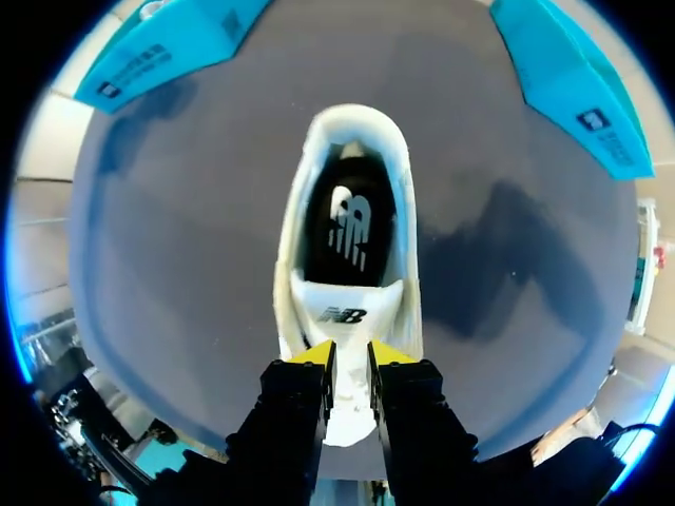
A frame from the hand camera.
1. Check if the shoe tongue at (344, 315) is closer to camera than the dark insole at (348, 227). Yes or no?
Yes.
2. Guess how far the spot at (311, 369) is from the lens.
Around 0.083 metres.
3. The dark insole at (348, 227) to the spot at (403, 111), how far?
0.143 metres
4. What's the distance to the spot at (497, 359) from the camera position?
Looks like 0.224 metres.
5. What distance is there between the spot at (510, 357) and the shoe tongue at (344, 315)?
The distance is about 0.270 metres.
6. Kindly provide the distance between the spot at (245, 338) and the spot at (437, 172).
That's roughly 0.265 metres.
